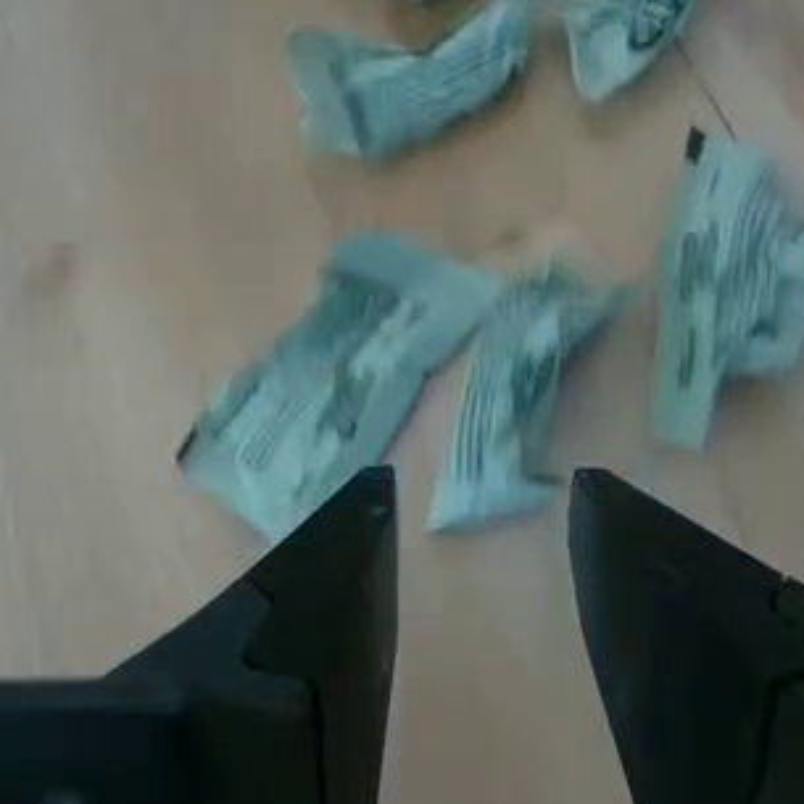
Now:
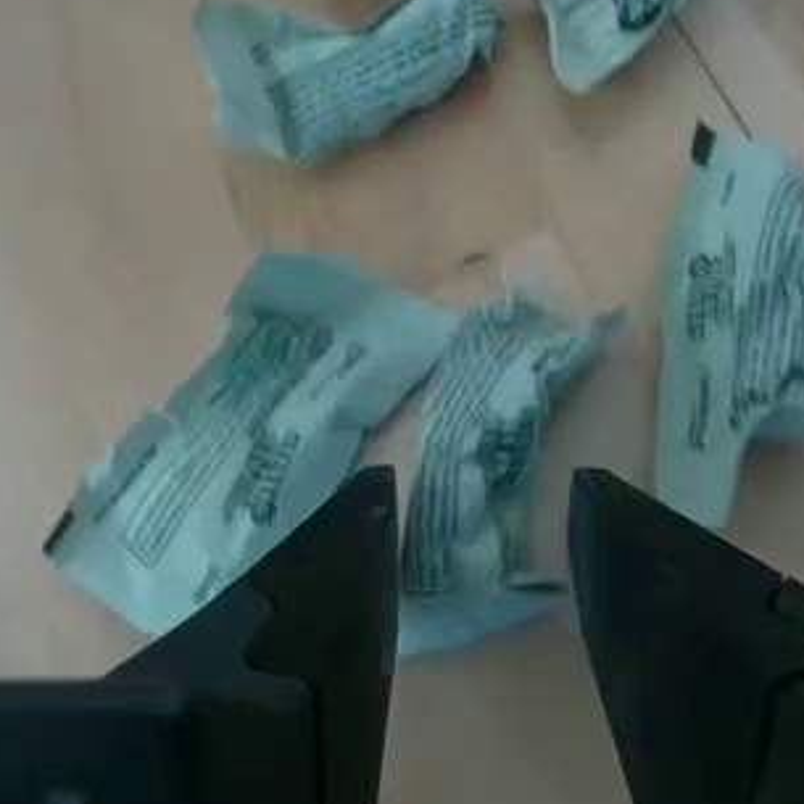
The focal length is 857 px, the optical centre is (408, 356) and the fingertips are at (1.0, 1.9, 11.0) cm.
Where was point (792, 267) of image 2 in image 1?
[760, 244]
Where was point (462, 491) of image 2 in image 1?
[496, 408]
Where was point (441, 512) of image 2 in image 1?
[485, 429]
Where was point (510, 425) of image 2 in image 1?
[537, 361]
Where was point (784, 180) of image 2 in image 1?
[757, 175]
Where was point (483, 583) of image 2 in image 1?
[505, 474]
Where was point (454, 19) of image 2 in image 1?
[495, 42]
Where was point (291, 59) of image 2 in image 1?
[362, 76]
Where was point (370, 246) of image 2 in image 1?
[427, 225]
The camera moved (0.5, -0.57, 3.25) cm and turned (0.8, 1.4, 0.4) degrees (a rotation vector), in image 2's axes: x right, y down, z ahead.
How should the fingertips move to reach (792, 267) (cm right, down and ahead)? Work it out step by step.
Match in image 1: (760, 244)
Lens distortion: small
With the camera's turn undone = (760, 244) rotated by (-0.8, -1.4, -0.4) degrees = (734, 255)
Parallax in x = 734 − 792 = -58 px
Pixels from centre = 734 − 408 = 326 px
Depth = (focal length × move right − pixels from centre × move ahead) / parallax = (857 × 0.5 − 326 × 3.25) / (-58) = (428.5 − 1059.5) / (-58) = -631 / (-58) = 10.9 cm
Right of the camera = (x − centre x) × depth / focal length = (792 − 408) × 10.9 / 857 = 4.9 cm
Down from the camera = (y − centre y) × depth / focal length = (267 − 356) × 10.9 / 857 = -1.1 cm
Offset = (right, down, depth) − fingertips = (4.9, -1.1, 10.9) − (1.0, 1.9, 11.0) = (3.9, -3.0, -0.1) cm
Between the fingers? no
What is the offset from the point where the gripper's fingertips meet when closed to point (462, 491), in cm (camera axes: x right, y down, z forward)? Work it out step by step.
Match in image 1: (496, 408)
Lens distortion: small
With the camera's turn undone = (496, 408) rotated by (-0.8, -1.4, -0.4) degrees = (475, 419)
Parallax in y = 419 − 491 = -72 px
Pixels from centre = 419 − 356 = 63 px
Depth = (focal length × move down − pixels from centre × move ahead) / parallax = (857 × (-0.57) − 63 × 3.25) / (-72) = (-488.49 − 204.75) / (-72) = -693.24 / (-72) = 9.6 cm
Right of the camera = (x − centre x) × depth / focal length = (462 − 408) × 9.6 / 857 = 0.6 cm
Down from the camera = (y − centre y) × depth / focal length = (491 − 356) × 9.6 / 857 = 1.5 cm
Offset = (right, down, depth) − fingertips = (0.6, 1.5, 9.6) − (1.0, 1.9, 11.0) = (-0.4, -0.4, -1.4) cm
Between the fingers? yes
